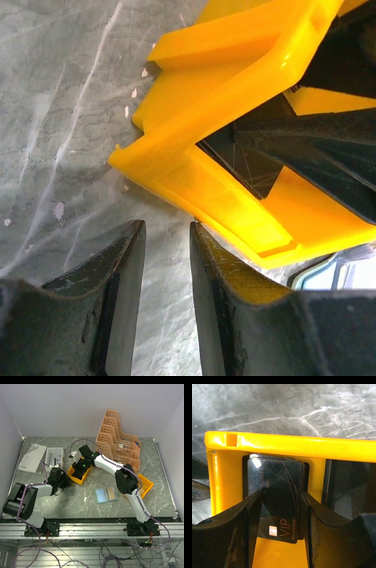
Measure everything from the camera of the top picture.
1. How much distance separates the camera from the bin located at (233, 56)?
10.0 cm
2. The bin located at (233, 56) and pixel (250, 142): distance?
5.3 cm
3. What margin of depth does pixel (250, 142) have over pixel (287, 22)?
6.6 cm
